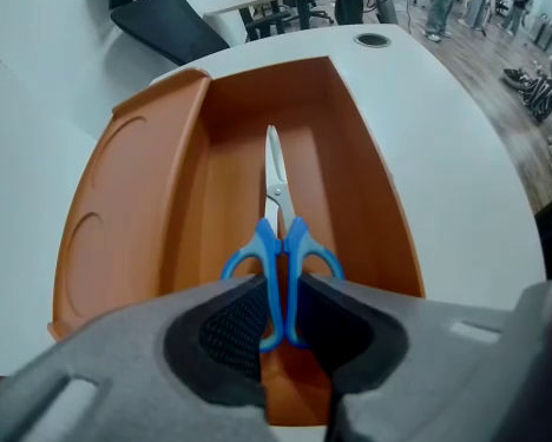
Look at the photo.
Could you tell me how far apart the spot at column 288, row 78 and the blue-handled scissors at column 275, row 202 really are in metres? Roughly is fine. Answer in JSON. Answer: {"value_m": 0.12}
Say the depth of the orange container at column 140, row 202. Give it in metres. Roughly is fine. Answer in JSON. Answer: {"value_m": 0.10}
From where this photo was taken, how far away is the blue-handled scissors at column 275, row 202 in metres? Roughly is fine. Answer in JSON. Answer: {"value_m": 0.12}
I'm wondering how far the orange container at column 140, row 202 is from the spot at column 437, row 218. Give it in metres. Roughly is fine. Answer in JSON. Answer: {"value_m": 0.22}
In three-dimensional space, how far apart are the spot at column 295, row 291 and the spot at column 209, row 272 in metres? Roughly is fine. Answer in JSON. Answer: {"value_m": 0.07}
